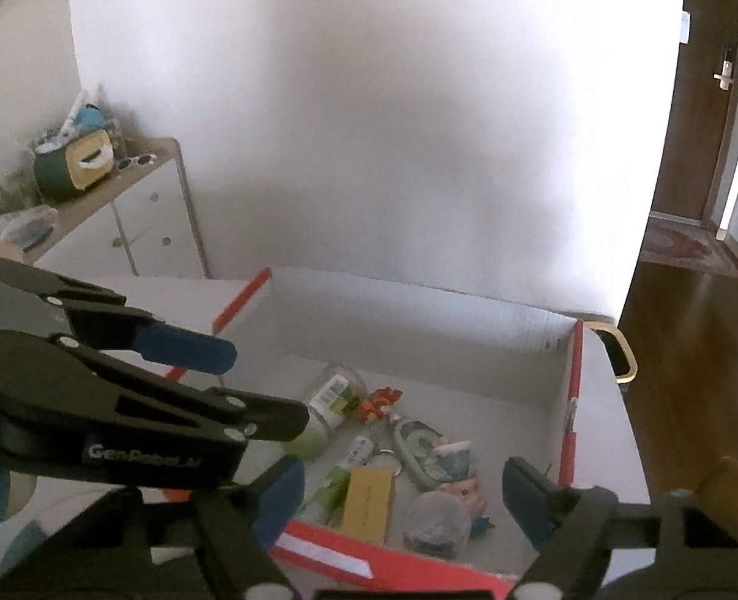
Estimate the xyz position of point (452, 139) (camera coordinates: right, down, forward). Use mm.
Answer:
(185, -375, 999)

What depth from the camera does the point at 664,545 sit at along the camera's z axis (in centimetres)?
6.1

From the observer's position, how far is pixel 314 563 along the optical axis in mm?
253

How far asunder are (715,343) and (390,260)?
4.492 ft

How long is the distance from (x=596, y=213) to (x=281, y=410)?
3.492 ft

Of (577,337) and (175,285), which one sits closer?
(577,337)

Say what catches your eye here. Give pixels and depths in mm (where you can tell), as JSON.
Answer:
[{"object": "orange toy", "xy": [382, 403], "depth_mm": 359}, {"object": "figurine", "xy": [458, 468], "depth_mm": 281}, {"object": "yellow block", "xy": [369, 501], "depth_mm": 276}, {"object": "grey oval case", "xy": [415, 440], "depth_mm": 337}, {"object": "white cardboard box", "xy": [415, 321], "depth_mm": 370}, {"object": "clear jar", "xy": [333, 397]}]

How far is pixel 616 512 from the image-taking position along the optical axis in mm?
82

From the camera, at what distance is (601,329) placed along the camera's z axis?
1121 mm

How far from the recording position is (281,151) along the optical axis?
110.2 centimetres

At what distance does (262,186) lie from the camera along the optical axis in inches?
46.01

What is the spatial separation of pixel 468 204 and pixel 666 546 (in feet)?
3.534

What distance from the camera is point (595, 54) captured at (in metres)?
0.797

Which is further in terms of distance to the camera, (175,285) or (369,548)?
(175,285)

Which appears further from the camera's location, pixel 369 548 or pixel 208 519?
pixel 369 548

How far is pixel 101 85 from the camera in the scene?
1051 millimetres

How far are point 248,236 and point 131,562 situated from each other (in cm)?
126.9

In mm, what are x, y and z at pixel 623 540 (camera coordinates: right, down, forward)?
(55, 51, 78)
